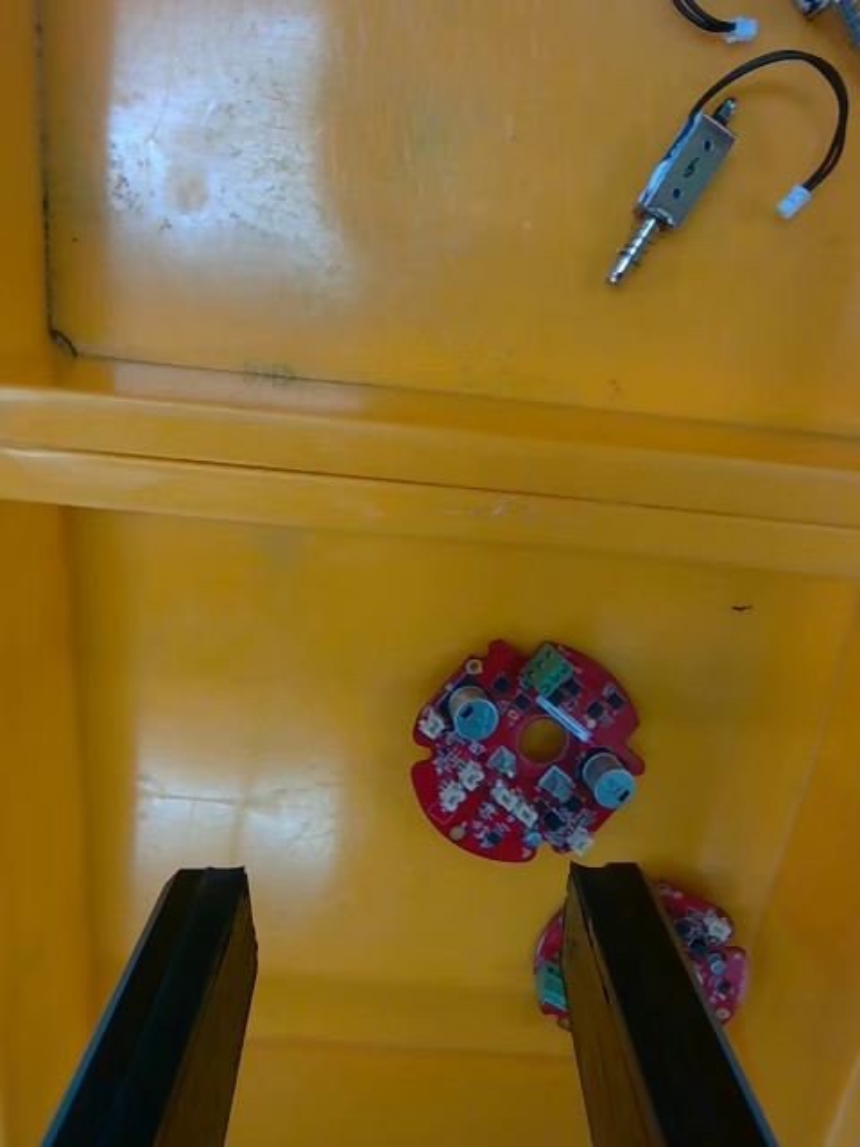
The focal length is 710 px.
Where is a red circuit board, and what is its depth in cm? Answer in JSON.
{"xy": [491, 798], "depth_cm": 27.6}
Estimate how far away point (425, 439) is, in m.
0.186
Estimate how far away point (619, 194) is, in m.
0.227
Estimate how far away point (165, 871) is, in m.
0.303
